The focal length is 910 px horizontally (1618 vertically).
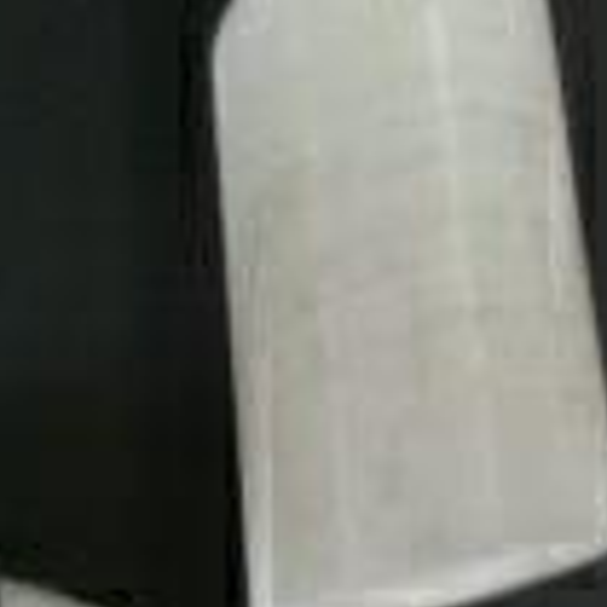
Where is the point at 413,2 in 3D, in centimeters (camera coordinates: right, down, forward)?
(1.2, -1.8, 9.5)

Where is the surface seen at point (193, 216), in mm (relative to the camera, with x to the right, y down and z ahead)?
(-16, -7, 136)

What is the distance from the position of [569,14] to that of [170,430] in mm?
69

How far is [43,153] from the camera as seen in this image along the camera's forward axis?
138 millimetres

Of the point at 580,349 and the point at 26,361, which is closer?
the point at 580,349

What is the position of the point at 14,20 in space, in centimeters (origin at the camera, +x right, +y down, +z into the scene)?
(-4.4, -2.4, 13.9)

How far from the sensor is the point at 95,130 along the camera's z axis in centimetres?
13.8

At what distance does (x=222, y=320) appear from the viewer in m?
0.135

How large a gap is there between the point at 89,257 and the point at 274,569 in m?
0.053

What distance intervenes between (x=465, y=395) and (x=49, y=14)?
80mm

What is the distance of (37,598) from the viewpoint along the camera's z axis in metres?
0.124

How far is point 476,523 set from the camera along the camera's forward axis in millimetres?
88

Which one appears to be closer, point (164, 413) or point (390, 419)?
point (390, 419)

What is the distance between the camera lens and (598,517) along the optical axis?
0.302ft

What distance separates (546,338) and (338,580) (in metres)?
0.025

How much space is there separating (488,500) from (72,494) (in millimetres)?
70

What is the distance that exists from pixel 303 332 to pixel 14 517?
0.199 ft

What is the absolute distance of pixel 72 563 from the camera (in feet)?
0.443

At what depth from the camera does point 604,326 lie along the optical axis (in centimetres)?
13.3

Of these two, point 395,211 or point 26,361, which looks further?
point 26,361

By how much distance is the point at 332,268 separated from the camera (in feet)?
0.306
